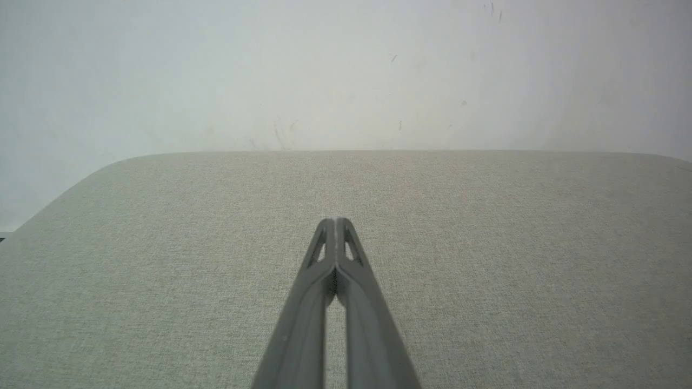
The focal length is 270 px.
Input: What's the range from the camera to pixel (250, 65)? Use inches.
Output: about 19.6 inches
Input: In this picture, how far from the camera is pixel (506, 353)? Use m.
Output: about 0.172 metres
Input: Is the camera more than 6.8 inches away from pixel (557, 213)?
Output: yes
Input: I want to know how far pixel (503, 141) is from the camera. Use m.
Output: about 0.585 metres
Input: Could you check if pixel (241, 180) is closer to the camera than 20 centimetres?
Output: no
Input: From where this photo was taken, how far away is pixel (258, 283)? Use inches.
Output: about 8.4 inches
